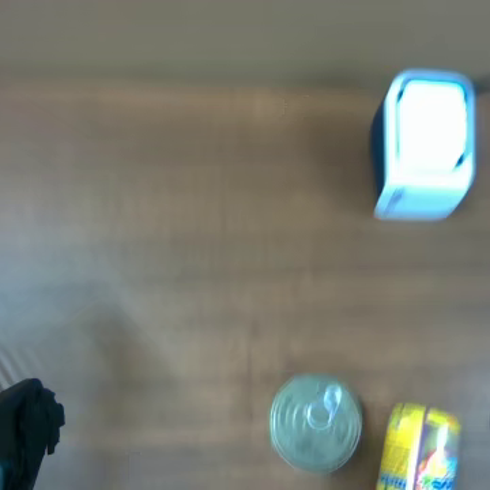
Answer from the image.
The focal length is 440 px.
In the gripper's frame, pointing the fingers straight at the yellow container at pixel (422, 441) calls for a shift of 117 millimetres to the right and 216 millimetres down.
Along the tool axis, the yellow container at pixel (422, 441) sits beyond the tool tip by 170 millimetres.
